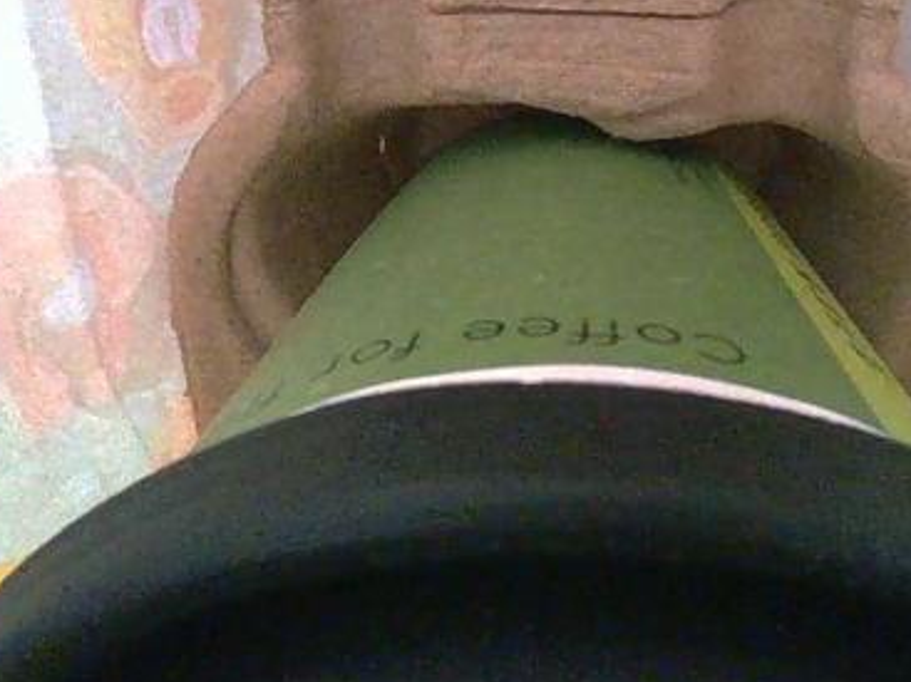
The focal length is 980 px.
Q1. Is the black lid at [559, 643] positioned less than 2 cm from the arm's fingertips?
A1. No

